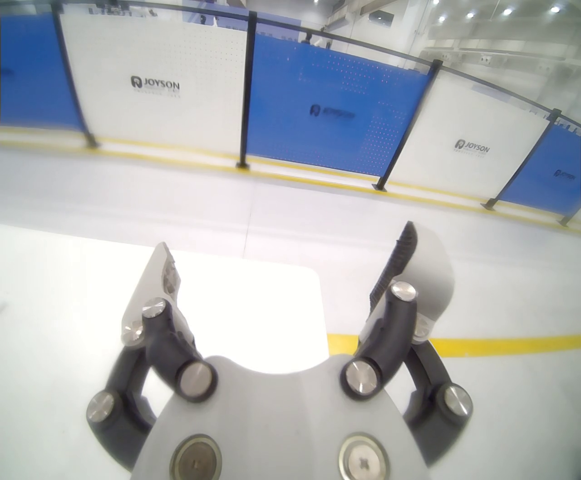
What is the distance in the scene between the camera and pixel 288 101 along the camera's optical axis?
1785mm

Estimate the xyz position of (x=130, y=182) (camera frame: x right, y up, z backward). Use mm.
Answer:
(-1182, 356, -1609)

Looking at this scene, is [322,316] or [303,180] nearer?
[322,316]

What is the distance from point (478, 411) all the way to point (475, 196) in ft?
8.040

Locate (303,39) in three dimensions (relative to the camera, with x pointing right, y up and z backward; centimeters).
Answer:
(12.6, 140.2, -154.6)

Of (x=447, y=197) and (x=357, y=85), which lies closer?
(x=357, y=85)

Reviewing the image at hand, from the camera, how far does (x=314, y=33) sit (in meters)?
1.530

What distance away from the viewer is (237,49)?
1.548 meters

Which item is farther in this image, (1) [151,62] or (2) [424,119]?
(2) [424,119]

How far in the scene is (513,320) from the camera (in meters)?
1.268

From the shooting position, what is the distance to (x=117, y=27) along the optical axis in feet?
4.626

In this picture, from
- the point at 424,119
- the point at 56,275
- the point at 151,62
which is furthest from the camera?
the point at 424,119

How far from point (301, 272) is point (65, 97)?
257.6 cm

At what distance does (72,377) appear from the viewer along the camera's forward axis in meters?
0.272

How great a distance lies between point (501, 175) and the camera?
2.301 metres

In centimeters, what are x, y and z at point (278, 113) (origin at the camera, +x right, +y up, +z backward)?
(-6.9, 99.3, -184.5)

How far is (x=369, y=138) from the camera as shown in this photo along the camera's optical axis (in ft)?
6.563

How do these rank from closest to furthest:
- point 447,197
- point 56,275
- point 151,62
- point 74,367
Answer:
point 74,367, point 56,275, point 151,62, point 447,197

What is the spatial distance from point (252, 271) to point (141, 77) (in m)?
2.039

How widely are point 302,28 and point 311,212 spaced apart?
1337 millimetres

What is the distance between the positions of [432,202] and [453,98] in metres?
0.952

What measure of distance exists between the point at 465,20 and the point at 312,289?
3.569 m

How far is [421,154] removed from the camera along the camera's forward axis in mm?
2144
